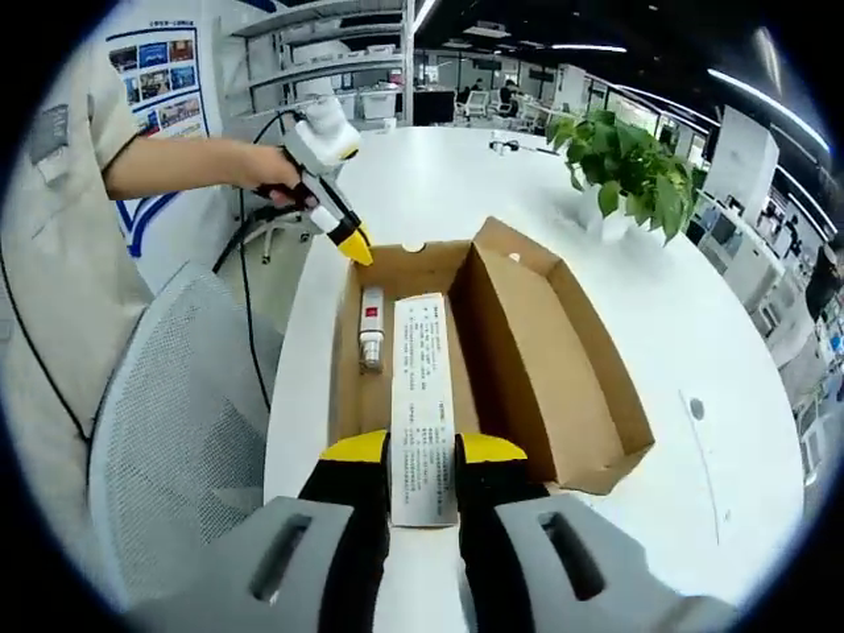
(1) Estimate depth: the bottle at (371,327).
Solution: The bottle at (371,327) has a depth from the camera of 32.1 cm.
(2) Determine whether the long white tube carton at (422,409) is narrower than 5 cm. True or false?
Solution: true
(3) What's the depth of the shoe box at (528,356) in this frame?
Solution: The camera sees the shoe box at (528,356) at a depth of 23.1 cm.
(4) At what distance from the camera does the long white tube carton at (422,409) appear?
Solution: From the lens, the long white tube carton at (422,409) is about 11.1 cm away.
